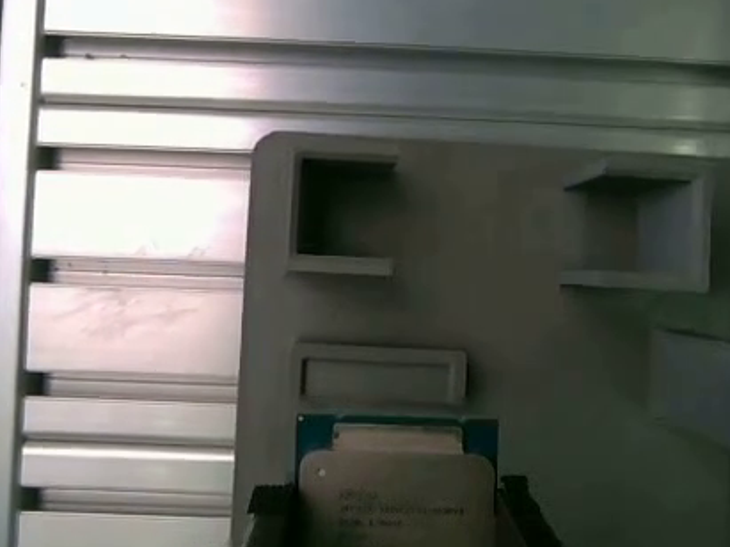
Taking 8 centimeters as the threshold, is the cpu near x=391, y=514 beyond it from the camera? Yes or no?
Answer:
yes
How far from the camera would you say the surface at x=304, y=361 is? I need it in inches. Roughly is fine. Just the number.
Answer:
9
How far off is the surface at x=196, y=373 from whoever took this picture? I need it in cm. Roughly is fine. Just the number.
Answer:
25
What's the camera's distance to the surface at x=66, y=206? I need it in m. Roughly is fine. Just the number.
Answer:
0.25
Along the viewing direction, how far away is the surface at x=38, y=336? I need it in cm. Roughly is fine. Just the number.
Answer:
25
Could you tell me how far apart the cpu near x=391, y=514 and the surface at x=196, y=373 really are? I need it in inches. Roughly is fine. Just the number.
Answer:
5
